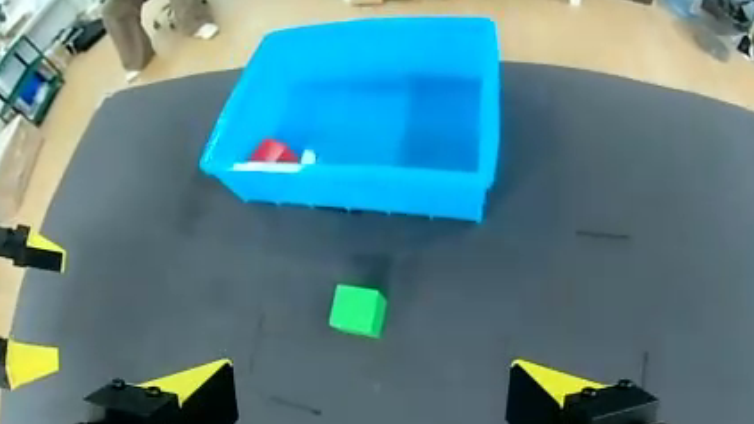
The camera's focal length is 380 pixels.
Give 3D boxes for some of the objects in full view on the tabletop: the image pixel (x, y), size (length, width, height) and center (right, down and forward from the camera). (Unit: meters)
green cube: [355, 310]; [0.033, 0.032, 0.028]; [-0.012, 0.072, 0.260] m
blue plastic bin: [396, 114]; [0.227, 0.172, 0.069]; [-0.016, -0.085, 0.314] m

